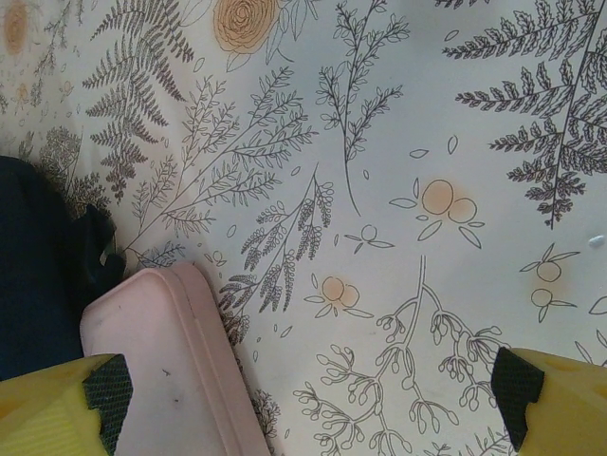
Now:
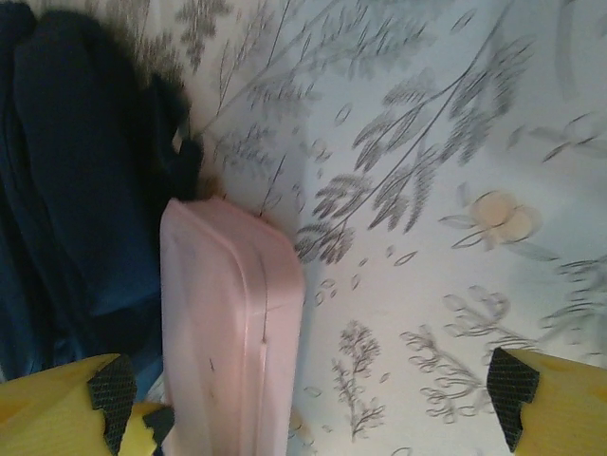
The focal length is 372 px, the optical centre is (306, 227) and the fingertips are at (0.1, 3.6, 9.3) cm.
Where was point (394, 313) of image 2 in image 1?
[285, 377]
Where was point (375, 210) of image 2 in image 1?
[261, 298]
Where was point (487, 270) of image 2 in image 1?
[337, 331]
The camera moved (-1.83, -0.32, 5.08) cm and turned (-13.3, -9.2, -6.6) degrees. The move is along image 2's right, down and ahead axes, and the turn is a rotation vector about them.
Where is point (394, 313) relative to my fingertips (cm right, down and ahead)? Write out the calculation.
Match in image 1: (285, 377)
Lens distortion: small
With the camera's turn undone = (285, 377) rotated by (13.3, 9.2, 6.6) degrees = (333, 284)
Shift in x = 333 − 394 = -61 px
Pixels from centre = 333 − 306 = 27 px
Depth = (focal length × move right − pixels from centre × move ahead) / shift = (372 × (-1.83) − 27 × 5.08) / (-61) = (-680.76 − 137.16) / (-61) = -817.92 / (-61) = 13.4 cm
Right of the camera = (x − centre x) × depth / focal length = (394 − 306) × 13.4 / 372 = 3.2 cm
Down from the camera = (y − centre y) × depth / focal length = (313 − 227) × 13.4 / 372 = 3.1 cm
Offset = (right, down, depth) − fingertips = (3.2, 3.1, 13.4) − (0.1, 3.6, 9.3) = (3.1, -0.5, 4.1) cm
Is that point where the fingertips would close? no
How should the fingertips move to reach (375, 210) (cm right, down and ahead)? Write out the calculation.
Match in image 1: (261, 298)
Lens distortion: small
With the camera's turn undone = (261, 298) rotated by (13.3, 9.2, 6.6) degrees = (319, 209)
Shift in x = 319 − 375 = -56 px
Pixels from centre = 319 − 306 = 13 px
Depth = (focal length × move right − pixels from centre × move ahead) / shift = (372 × (-1.83) − 13 × 5.08) / (-56) = (-680.76 − 66.04) / (-56) = -746.8 / (-56) = 13.3 cm
Right of the camera = (x − centre x) × depth / focal length = (375 − 306) × 13.3 / 372 = 2.5 cm
Down from the camera = (y − centre y) × depth / focal length = (210 − 227) × 13.3 / 372 = -0.6 cm
Offset = (right, down, depth) − fingertips = (2.5, -0.6, 13.3) − (0.1, 3.6, 9.3) = (2.4, -4.2, 4.0) cm
Is that point where the fingertips would close? no
